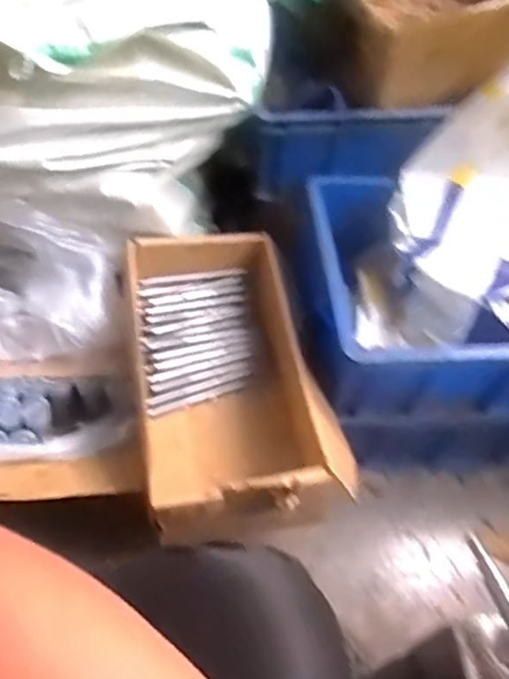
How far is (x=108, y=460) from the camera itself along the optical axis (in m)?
0.784

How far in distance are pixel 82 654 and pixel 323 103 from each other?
0.684 m

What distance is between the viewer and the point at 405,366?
0.747 metres

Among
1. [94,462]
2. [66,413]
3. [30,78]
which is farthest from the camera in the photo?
[66,413]

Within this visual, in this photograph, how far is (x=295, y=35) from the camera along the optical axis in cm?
89.3

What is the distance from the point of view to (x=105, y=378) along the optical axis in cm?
86.8

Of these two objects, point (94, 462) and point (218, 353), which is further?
point (218, 353)

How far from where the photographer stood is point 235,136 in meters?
0.883

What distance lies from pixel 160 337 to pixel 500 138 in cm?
49.6

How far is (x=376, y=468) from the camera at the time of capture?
0.950 meters

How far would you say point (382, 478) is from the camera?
95.3 centimetres

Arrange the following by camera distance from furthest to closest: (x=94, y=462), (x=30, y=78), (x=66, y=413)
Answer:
(x=66, y=413)
(x=94, y=462)
(x=30, y=78)

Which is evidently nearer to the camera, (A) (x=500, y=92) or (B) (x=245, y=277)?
(A) (x=500, y=92)

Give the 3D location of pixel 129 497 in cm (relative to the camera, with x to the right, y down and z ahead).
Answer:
(-13.7, 17.0, 72.8)

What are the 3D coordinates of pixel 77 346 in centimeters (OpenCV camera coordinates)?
(-23.5, 0.9, 86.3)

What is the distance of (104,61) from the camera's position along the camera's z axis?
0.691 meters

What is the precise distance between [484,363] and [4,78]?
60.6cm

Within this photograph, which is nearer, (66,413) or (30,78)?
(30,78)

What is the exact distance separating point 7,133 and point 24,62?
10.5 centimetres

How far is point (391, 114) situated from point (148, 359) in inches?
16.90

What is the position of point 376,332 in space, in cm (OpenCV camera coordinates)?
(14.9, -1.1, 85.4)

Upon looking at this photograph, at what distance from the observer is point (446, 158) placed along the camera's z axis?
861 millimetres

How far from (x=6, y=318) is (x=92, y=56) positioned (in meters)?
0.364
